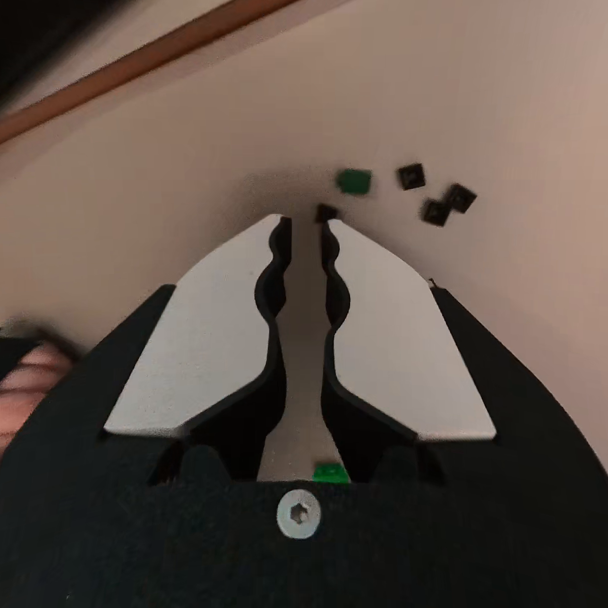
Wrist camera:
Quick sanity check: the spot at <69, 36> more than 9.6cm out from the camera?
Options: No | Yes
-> Yes
